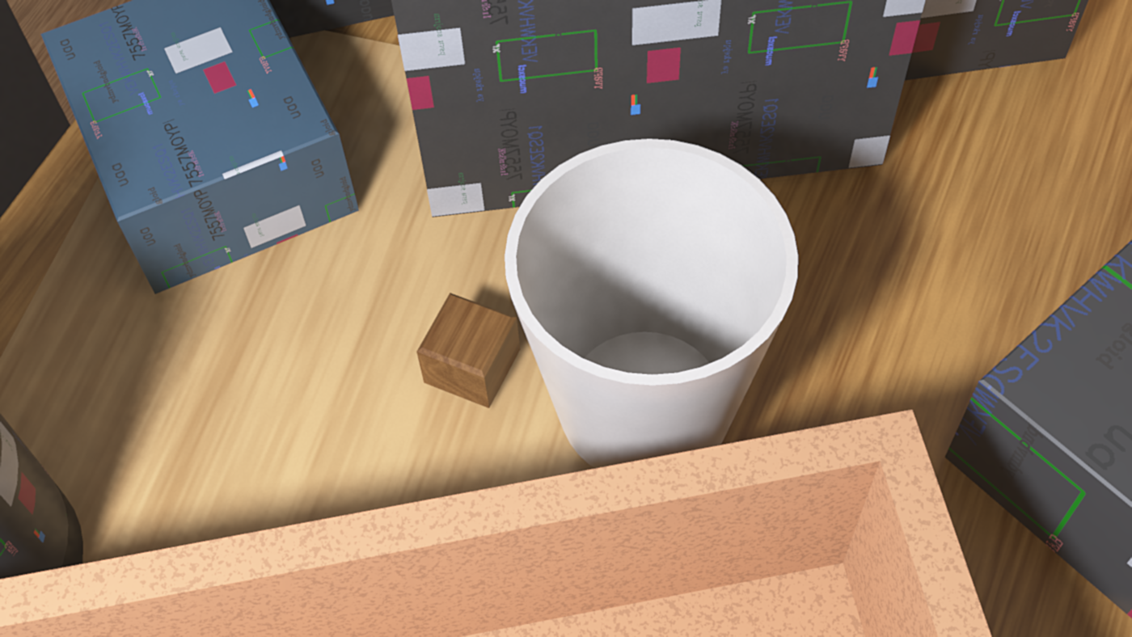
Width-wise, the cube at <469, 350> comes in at 29 millimetres.
